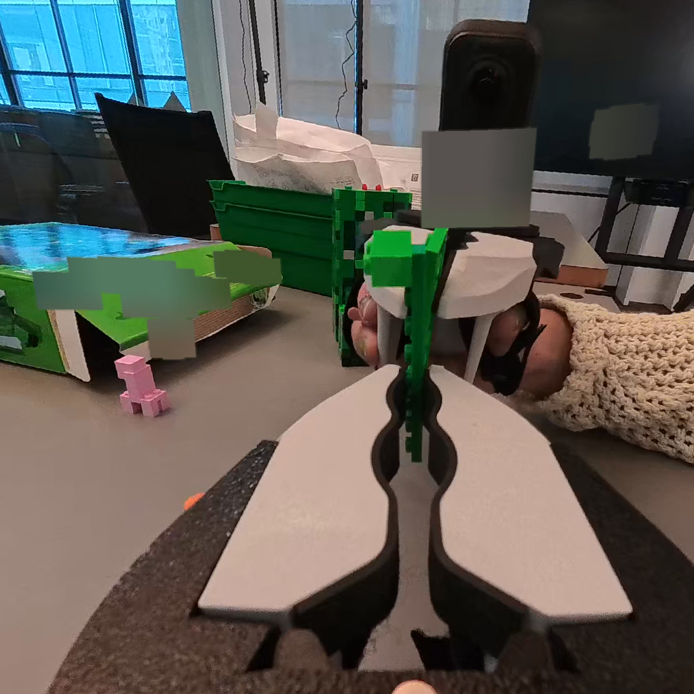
> For my depth test, please say which of pixel (431, 19) and pixel (91, 386) is the farther object.
a: pixel (431, 19) b: pixel (91, 386)
a: pixel (431, 19)
> Could you estimate how far pixel (678, 26) is from the camera?
a: 1.30 meters b: 2.12 meters
b: 2.12 meters
> What's the camera's distance to pixel (589, 192)?
a: 3.60 meters b: 1.65 meters
a: 3.60 meters
> what's the gap in depth from pixel (162, 524) to pixel (274, 411)
a: 0.05 meters b: 0.23 meters c: 0.11 meters d: 0.49 meters
c: 0.11 meters
> What distance separates pixel (550, 226) from the camera?
a: 2.55 meters b: 1.30 meters
b: 1.30 meters
> How far is it from pixel (274, 411) over to pixel (91, 386)?
a: 0.37 meters b: 0.23 meters c: 0.15 meters d: 0.10 meters
c: 0.15 meters
